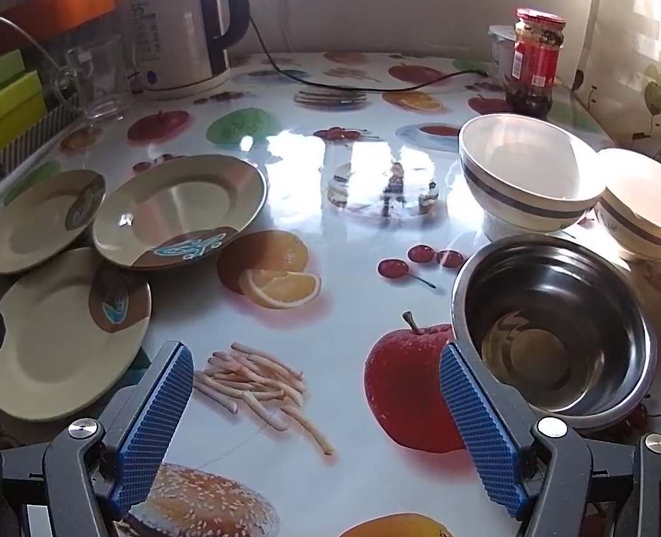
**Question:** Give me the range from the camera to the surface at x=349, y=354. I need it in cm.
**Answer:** 23 centimetres.

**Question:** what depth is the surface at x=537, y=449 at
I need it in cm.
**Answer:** 7 centimetres.

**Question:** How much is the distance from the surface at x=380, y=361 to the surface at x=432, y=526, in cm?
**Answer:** 10 centimetres.

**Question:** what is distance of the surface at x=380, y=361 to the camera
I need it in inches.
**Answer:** 9 inches.

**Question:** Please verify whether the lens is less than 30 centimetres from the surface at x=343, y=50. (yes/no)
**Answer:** No.

